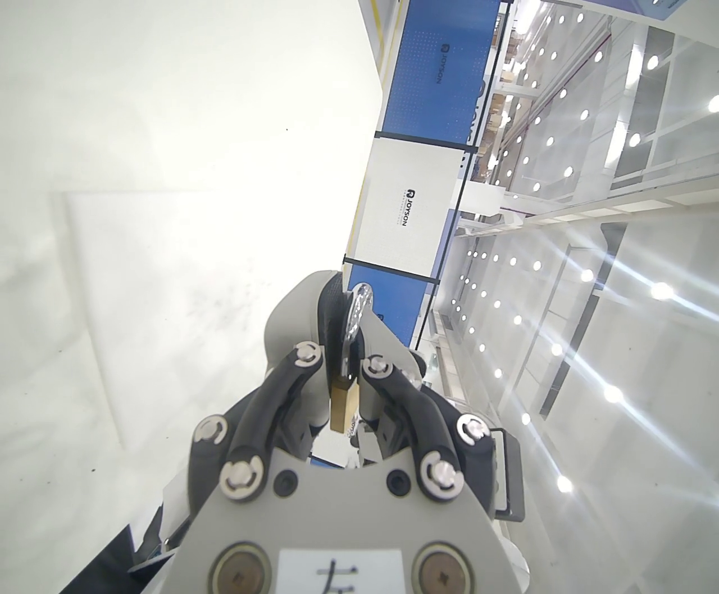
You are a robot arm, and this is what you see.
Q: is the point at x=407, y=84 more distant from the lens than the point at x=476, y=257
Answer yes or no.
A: no
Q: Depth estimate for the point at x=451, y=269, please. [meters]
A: 11.5 metres
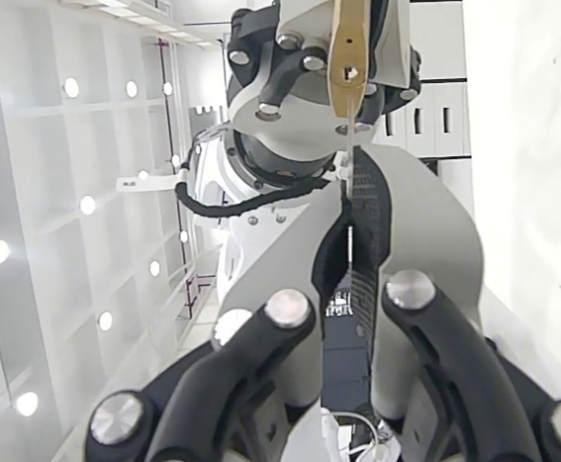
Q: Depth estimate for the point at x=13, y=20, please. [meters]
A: 4.2 metres
